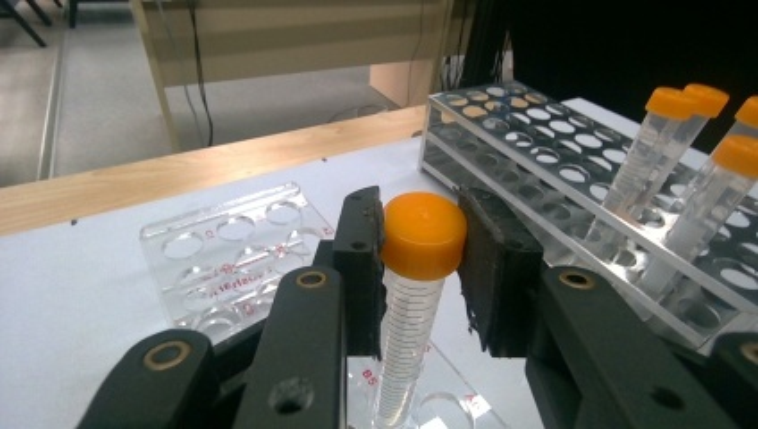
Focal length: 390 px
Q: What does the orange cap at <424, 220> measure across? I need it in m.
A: 0.018 m.
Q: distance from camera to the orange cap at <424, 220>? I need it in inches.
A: 3.6 in.
